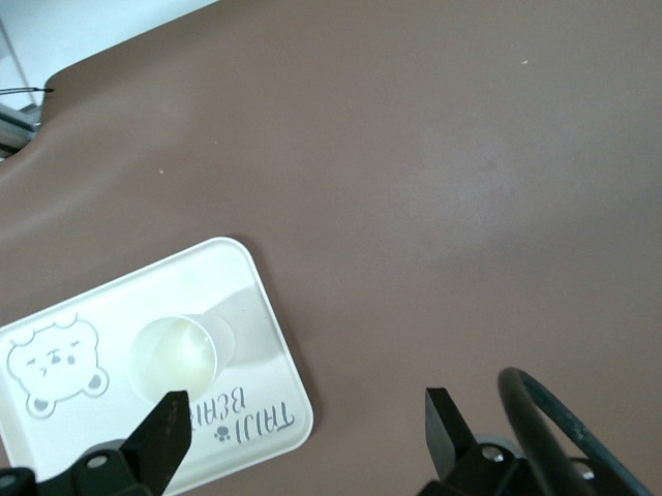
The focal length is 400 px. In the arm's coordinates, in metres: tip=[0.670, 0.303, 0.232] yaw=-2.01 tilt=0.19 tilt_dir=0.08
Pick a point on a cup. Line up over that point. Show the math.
Cup: pixel (180, 351)
Going straight down, the gripper lands at: (342, 320)
Offset right in the image ≈ -0.157 m
Offset up in the image ≈ -0.027 m
Image right, in the arm's axes = (cos(yaw), sin(yaw)) = (cos(-2.01), sin(-2.01)) = (-0.425, -0.905)
Image up, in the arm's axes = (-sin(yaw), cos(yaw)) = (0.905, -0.425)
Move = offset right × image right + offset up × image up = -0.157 × (-0.425, -0.905) + (-0.027) × (0.905, -0.425) = (0.042, 0.154) m
Target = tip + move = (0.670, 0.303) + (0.042, 0.154) = (0.712, 0.457) m
Distance to move = √(0.042² + 0.154²) = 0.160 m
Lined up before moving (within 0.02 m)? 0.160 ≥ 0.02, so no
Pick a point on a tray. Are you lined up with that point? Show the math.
Tray: pixel (69, 398)
Going straight down, the gripper lands at: (342, 320)
Offset right in the image ≈ -0.285 m
Offset up in the image ≈ -0.081 m
Image right, in the arm's axes = (cos(yaw), sin(yaw)) = (cos(-2.01), sin(-2.01)) = (-0.425, -0.905)
Image up, in the arm's axes = (-sin(yaw), cos(yaw)) = (0.905, -0.425)
Move = offset right × image right + offset up × image up = -0.285 × (-0.425, -0.905) + (-0.081) × (0.905, -0.425) = (0.048, 0.292) m
Target = tip + move = (0.670, 0.303) + (0.048, 0.292) = (0.718, 0.595) m
Distance to move = √(0.048² + 0.292²) = 0.296 m
Lined up (within 0.02 m)? 0.296 ≥ 0.02, so no
